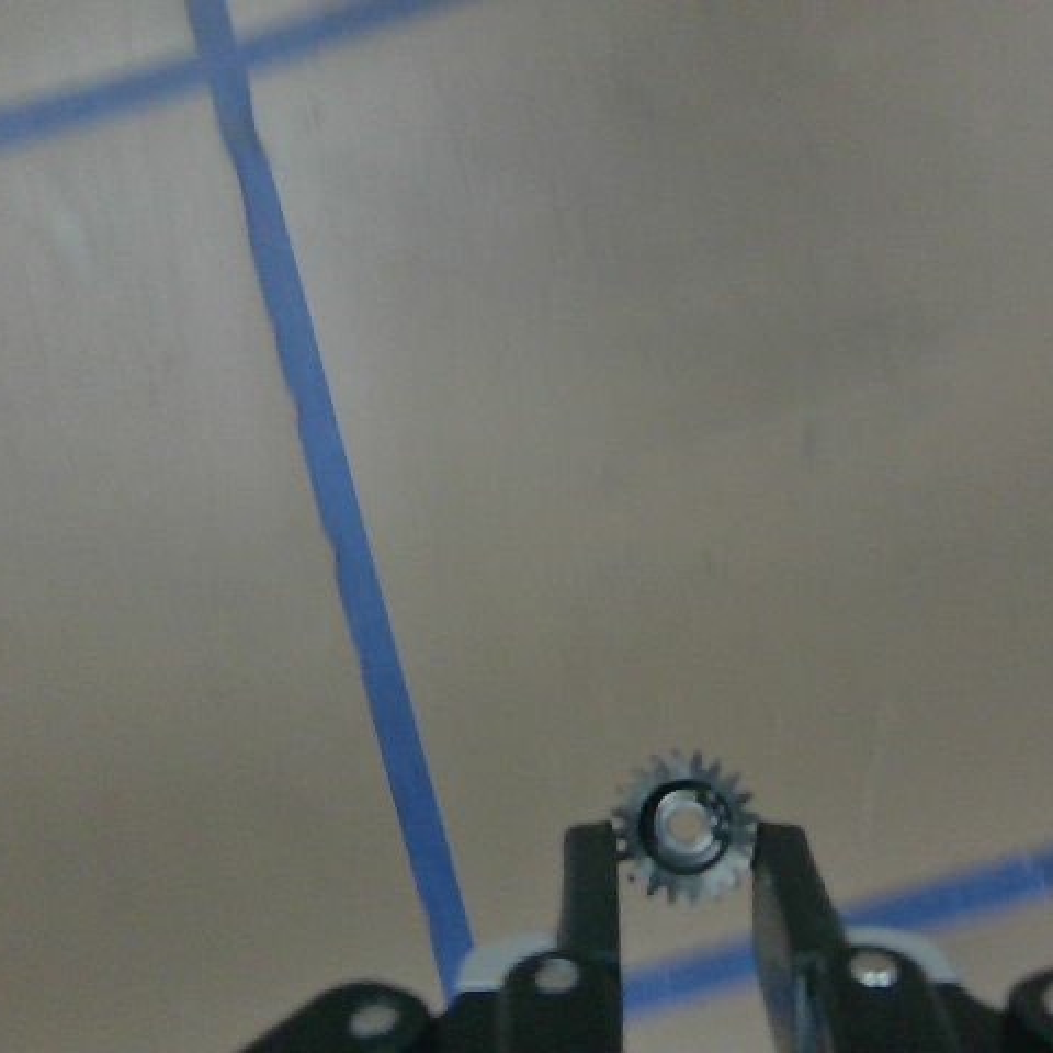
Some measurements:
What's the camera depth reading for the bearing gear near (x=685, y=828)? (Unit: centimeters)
Approx. 16.5cm
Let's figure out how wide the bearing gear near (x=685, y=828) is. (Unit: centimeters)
Approx. 2.2cm
